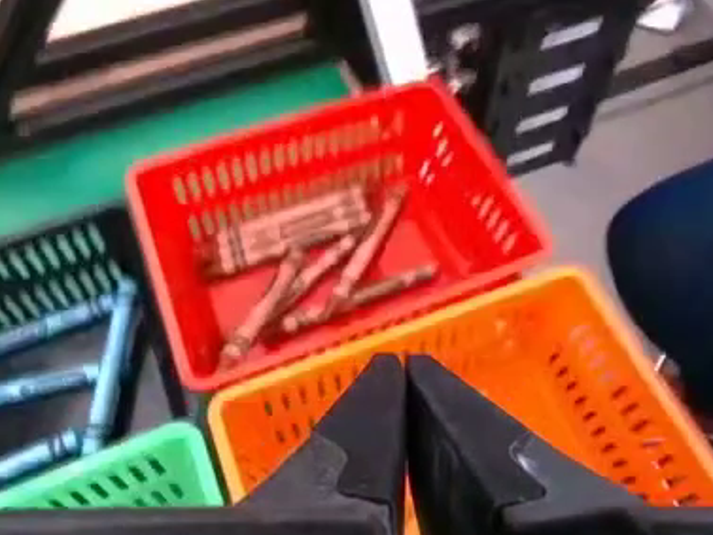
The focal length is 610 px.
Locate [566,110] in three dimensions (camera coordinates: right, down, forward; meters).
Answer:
(0.164, -0.123, 0.483)

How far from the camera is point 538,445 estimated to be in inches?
2.77

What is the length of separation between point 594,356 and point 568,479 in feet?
0.643

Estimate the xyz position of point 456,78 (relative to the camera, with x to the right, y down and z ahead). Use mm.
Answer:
(69, -131, 428)

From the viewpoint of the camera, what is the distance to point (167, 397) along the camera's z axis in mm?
265

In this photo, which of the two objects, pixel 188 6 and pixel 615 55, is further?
pixel 615 55

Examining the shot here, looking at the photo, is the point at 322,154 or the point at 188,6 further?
the point at 188,6

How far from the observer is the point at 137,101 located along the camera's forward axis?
0.340 meters

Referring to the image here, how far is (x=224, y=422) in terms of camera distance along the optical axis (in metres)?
0.207

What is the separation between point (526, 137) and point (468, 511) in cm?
45.8

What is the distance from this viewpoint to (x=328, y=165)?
302mm

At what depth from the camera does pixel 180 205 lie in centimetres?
27.9

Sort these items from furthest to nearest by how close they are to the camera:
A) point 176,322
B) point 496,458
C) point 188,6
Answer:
point 188,6
point 176,322
point 496,458

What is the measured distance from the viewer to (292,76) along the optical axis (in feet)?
1.204

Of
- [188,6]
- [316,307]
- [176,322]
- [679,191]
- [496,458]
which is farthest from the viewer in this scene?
[679,191]

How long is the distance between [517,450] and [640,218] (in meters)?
0.441

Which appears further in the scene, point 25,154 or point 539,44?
point 539,44

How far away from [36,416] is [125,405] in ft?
0.124

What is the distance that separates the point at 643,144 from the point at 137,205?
1.152 metres

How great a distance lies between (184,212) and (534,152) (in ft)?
1.073

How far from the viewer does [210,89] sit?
0.353m

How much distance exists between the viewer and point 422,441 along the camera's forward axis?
8.7cm

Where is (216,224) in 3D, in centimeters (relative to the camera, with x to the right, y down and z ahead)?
(-6.8, -2.1, 29.6)
